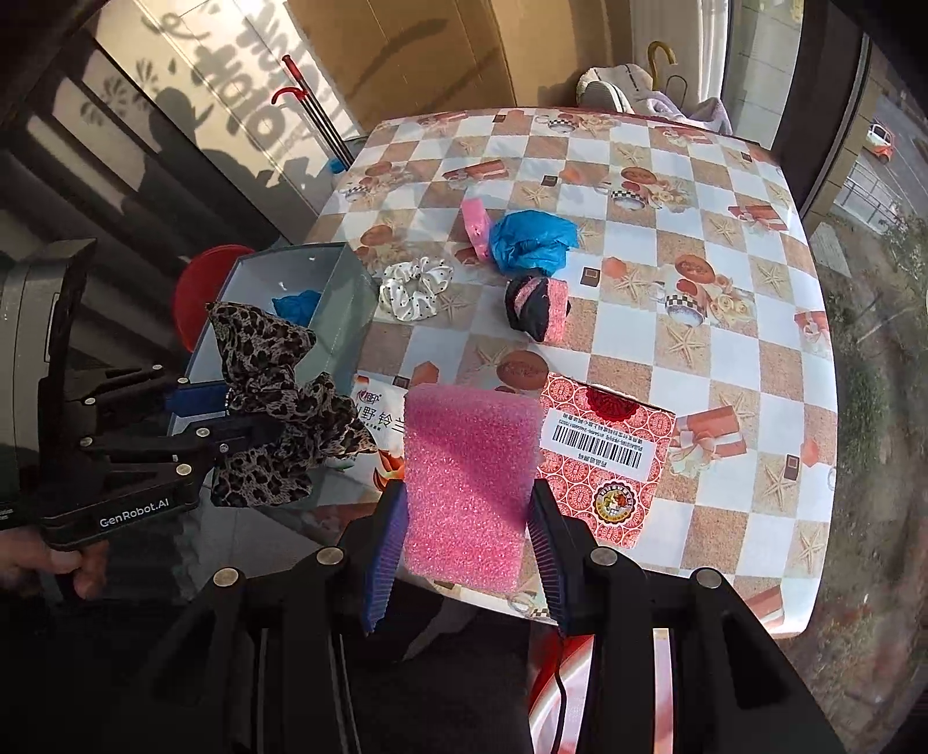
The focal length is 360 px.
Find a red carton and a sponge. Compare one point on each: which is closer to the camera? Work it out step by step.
Red carton: pixel (604, 443), depth ~ 17.6 cm
Sponge: pixel (471, 443), depth ~ 11.6 cm
Depths: 11.6 < 17.6
Closer: sponge
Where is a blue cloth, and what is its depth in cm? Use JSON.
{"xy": [529, 239], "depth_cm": 33.9}
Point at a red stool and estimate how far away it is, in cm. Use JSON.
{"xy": [198, 286], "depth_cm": 68.2}
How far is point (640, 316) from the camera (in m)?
0.34
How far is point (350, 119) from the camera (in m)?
0.94
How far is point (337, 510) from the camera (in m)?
0.36
